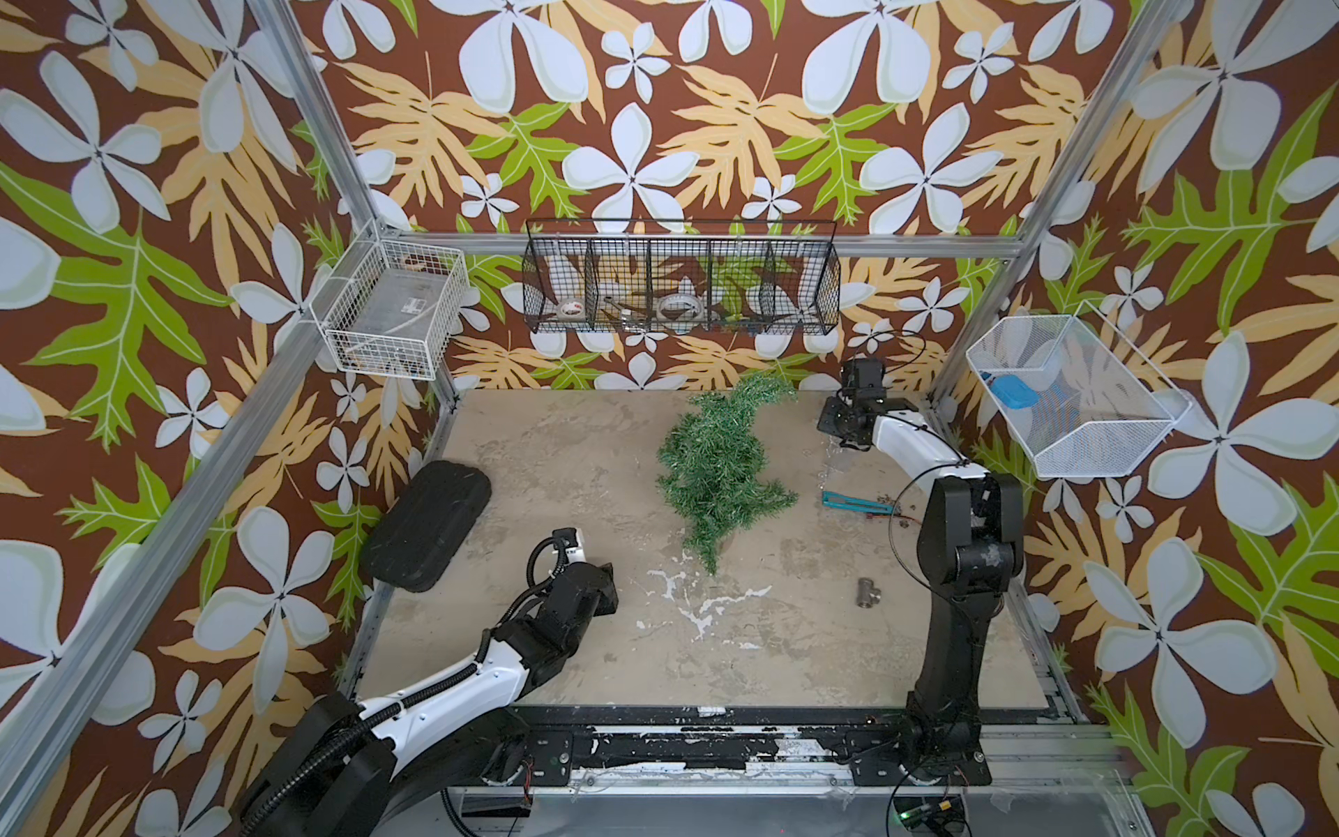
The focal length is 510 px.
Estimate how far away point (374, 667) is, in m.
0.85
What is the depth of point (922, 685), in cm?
68.4
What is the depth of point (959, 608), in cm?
59.3
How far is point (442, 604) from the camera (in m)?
0.91
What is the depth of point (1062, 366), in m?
0.88
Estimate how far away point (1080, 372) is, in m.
0.83
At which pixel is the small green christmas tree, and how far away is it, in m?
(714, 459), 0.701 m
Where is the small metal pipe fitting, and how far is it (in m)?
(867, 594), 0.901 m
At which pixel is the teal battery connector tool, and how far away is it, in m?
(842, 503), 1.019 m
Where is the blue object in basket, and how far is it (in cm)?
(1011, 389), 87.7 cm
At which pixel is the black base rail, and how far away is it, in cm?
(882, 745), 76.4 cm
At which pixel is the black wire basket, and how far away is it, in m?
(593, 277), 0.984 m
